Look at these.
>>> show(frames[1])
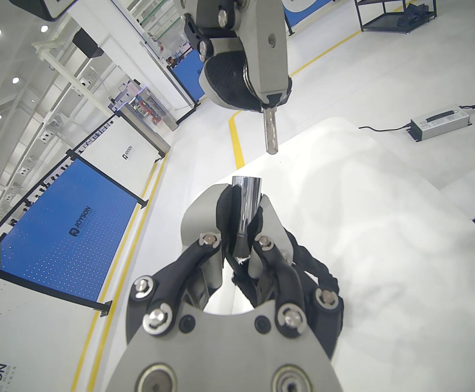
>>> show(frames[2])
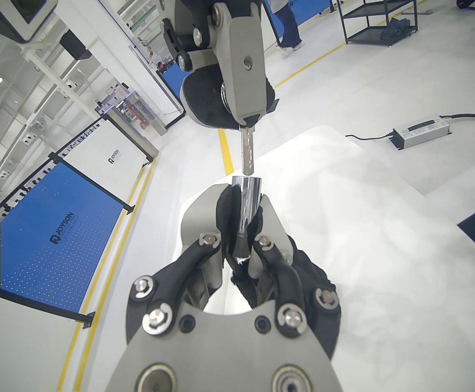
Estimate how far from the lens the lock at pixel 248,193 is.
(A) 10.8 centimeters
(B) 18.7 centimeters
A
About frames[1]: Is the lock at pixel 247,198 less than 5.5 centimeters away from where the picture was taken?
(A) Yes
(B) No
B
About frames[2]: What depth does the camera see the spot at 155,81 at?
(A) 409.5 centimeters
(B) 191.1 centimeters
A
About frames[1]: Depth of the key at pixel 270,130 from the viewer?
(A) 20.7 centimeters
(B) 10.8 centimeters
B
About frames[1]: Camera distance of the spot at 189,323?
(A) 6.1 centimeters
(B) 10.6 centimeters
A
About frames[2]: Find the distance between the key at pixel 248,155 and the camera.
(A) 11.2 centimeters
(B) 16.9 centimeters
A
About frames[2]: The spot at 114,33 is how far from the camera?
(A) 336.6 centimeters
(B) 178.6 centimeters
A
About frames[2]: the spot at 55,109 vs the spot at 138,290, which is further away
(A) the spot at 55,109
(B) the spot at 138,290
A
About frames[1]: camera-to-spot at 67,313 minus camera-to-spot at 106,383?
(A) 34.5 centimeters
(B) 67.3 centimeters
A
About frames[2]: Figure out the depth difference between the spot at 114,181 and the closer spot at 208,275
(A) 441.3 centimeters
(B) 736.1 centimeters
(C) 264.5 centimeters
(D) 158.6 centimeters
C
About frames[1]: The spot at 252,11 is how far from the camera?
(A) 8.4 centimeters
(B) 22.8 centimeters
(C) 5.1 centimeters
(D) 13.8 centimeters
A
